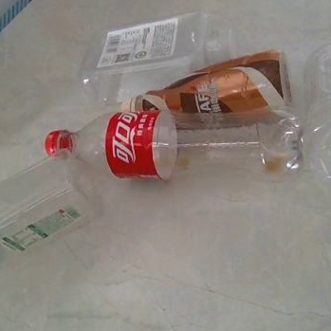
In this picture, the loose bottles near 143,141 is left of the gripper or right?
left
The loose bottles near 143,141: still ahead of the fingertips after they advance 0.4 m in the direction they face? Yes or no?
No.
